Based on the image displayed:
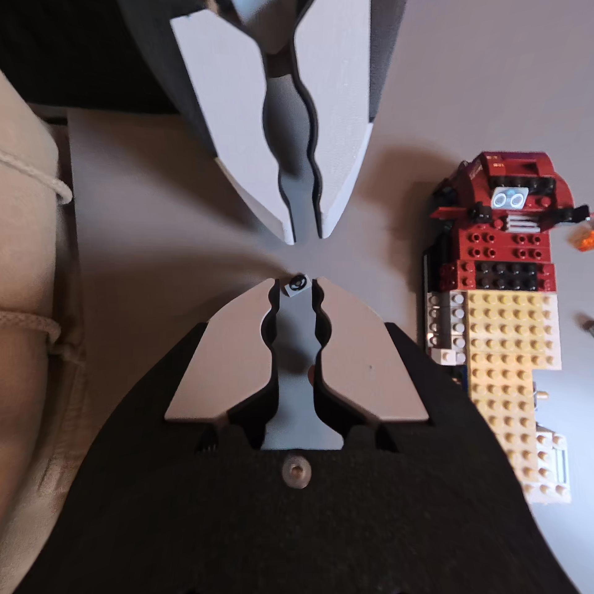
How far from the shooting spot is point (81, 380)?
16.3 centimetres

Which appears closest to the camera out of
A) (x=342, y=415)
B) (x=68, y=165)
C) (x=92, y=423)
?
(x=342, y=415)

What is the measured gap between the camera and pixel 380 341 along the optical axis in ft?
0.284

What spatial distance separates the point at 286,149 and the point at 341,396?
0.164 meters

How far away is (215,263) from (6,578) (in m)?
0.223

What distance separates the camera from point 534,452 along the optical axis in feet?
0.422

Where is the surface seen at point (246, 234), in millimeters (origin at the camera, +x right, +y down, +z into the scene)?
(-33, -41, 164)

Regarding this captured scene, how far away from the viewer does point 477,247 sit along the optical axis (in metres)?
0.135

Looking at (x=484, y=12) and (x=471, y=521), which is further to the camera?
(x=484, y=12)

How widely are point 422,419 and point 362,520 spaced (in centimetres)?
2.9

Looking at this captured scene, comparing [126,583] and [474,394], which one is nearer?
[126,583]

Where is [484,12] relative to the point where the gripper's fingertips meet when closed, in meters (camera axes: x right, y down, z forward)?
(0.133, -0.194, 0.033)

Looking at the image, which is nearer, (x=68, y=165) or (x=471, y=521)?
(x=471, y=521)

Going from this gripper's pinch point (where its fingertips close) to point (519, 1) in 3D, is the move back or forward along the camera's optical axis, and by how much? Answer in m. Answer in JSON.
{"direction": "forward", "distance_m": 0.033}

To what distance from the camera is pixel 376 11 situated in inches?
3.32

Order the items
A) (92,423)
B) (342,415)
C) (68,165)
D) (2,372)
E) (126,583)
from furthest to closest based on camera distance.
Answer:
(68,165), (92,423), (2,372), (342,415), (126,583)

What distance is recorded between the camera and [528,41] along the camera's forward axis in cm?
17.4

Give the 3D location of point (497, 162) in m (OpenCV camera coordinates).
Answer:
(0.102, -0.068, 0.126)

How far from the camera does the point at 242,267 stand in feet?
0.530

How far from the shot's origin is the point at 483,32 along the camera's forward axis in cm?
17.5

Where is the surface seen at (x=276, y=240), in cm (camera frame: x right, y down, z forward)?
(-1.3, -3.7, 16.3)

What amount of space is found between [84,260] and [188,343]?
0.133 m

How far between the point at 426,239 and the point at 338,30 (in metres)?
0.116

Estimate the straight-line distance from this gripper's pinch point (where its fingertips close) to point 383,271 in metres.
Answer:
0.059

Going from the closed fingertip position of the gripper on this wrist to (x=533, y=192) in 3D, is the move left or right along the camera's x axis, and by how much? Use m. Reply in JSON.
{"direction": "right", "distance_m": 0.119}

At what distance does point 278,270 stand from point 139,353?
10.2 cm

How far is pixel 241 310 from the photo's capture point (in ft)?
0.334
